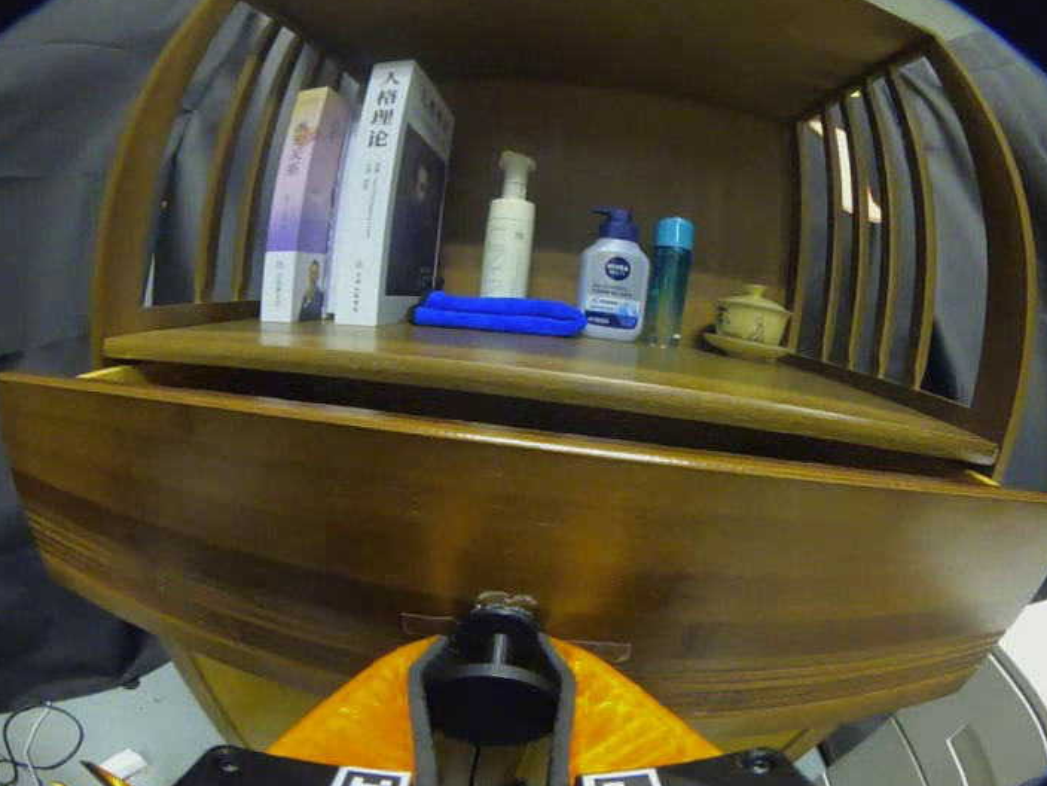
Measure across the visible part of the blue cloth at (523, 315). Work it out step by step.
True span ≈ 13.0 cm
Edge pixels: (417, 308), (583, 320)
Span in the image = √((583 − 417)² + (320 − 308)²) = 166 px
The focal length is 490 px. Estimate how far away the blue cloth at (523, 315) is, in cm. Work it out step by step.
Depth = focal length × true span / span in the image = 490 × 13.0 / 166 = 38.4 cm
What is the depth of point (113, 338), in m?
0.222
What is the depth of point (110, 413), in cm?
13.9
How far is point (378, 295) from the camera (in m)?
0.324
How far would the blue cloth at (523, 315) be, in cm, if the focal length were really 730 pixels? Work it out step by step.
Depth = focal length × true span / span in the image = 730 × 13.0 / 166 = 57.2 cm
